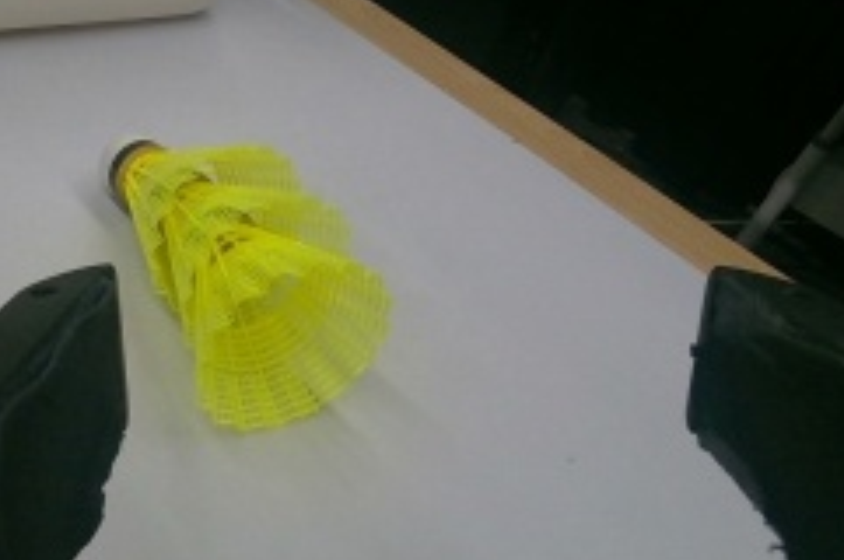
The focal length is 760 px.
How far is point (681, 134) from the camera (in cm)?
165.1
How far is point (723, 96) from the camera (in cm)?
154.5
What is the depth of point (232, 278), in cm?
22.2
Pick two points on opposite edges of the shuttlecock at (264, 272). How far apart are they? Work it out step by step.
True size: about 9.3 cm
Edges: (215, 148), (318, 408)
Size in pixels = sqrt((318 - 215)^2 + (408 - 148)^2) = 280 px
